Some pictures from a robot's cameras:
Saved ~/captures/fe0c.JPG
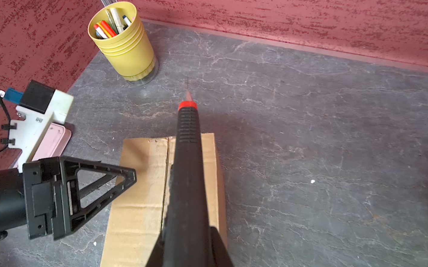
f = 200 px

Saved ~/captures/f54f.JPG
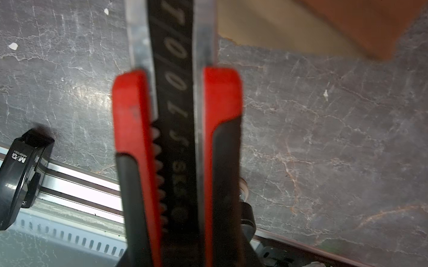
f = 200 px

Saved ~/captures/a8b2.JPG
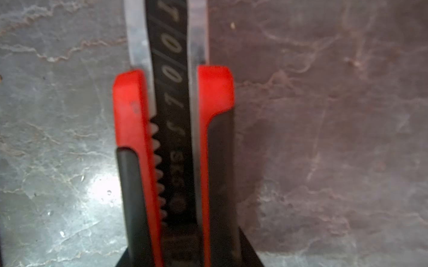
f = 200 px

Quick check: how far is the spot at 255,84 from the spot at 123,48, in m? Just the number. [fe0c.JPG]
0.304
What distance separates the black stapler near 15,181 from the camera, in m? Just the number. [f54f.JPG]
0.185
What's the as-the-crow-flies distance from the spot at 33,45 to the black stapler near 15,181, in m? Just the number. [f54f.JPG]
0.132
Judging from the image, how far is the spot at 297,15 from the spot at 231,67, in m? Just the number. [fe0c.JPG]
0.175
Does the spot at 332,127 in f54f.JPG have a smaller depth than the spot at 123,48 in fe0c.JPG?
Yes
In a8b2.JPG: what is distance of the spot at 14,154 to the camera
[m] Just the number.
0.083
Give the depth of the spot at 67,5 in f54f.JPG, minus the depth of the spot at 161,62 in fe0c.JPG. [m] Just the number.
-0.381
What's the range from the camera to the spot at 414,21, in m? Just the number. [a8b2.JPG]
0.079
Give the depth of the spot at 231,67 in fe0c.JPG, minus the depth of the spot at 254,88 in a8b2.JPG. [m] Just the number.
0.433
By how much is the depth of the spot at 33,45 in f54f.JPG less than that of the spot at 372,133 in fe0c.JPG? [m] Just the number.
0.241
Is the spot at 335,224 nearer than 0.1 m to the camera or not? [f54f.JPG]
No
